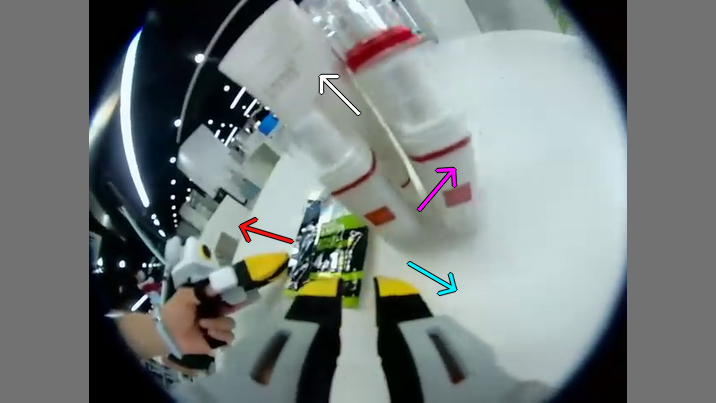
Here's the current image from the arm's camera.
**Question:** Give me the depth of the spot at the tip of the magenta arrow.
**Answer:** Depth: 0.064 metres.

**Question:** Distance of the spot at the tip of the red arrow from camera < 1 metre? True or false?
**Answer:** False.

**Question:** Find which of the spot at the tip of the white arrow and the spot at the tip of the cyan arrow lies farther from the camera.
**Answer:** The spot at the tip of the cyan arrow lies farther out.

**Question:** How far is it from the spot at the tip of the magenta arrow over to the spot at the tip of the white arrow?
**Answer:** Estimated: 0.077 metres.

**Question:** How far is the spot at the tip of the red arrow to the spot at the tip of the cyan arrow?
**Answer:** approx 2.014 metres

